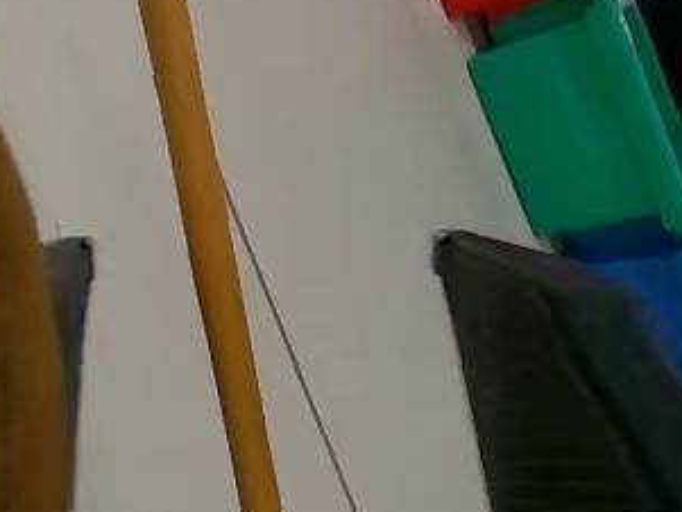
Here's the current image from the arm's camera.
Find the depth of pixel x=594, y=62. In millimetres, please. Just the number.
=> 483
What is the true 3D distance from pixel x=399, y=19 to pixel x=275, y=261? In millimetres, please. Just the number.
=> 185
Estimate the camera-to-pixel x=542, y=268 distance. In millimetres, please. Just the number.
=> 86
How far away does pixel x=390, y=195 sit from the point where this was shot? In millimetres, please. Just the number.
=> 433
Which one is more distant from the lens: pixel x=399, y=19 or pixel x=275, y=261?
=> pixel x=399, y=19
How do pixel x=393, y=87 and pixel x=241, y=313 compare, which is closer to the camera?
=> pixel x=241, y=313
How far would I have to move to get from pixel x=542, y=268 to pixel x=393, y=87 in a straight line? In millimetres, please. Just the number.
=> 375
